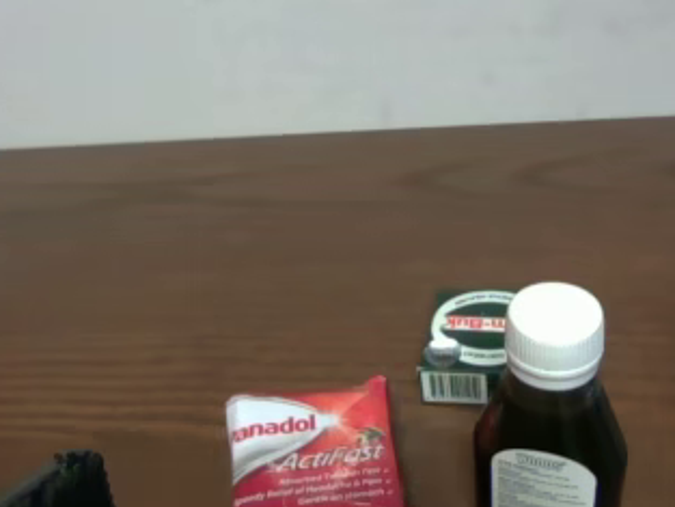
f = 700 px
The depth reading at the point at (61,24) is 60.9 centimetres.
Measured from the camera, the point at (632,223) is 44.4 centimetres away.
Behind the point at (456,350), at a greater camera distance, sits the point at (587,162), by 19.8 centimetres.
